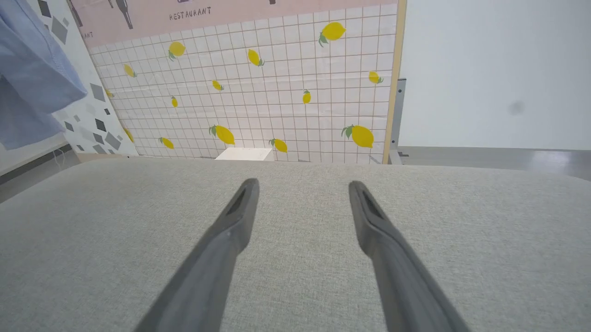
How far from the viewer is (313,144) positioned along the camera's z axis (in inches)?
36.58

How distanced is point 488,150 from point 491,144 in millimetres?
29

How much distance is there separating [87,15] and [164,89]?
1.352 feet

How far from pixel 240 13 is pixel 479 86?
909 mm

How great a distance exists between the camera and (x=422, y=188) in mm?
314

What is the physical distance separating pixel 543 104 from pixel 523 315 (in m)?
1.059

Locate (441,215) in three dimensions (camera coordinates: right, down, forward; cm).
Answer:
(17.0, 5.9, 26.3)

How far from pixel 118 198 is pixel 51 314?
186 millimetres

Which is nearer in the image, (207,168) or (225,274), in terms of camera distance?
(225,274)

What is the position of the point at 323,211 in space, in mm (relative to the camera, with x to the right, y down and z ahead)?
(35, 59, 282)

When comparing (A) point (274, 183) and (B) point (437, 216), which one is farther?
(A) point (274, 183)

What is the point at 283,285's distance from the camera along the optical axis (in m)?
0.202

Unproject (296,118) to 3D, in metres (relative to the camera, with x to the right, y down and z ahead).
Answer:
(0.001, -0.181, 0.888)

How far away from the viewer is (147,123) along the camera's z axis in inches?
42.78

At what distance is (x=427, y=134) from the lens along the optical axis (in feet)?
3.204

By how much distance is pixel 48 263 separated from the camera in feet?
0.809

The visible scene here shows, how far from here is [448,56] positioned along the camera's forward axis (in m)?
0.818

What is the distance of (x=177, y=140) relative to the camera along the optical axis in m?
1.099

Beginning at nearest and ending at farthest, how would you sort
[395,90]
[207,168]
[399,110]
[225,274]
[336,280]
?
[225,274] < [336,280] < [207,168] < [395,90] < [399,110]

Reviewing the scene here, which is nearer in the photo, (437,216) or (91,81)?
(437,216)

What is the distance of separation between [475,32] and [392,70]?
35.1 cm

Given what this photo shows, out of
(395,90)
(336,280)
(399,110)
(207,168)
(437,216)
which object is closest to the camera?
(336,280)

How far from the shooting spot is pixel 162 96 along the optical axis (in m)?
0.985
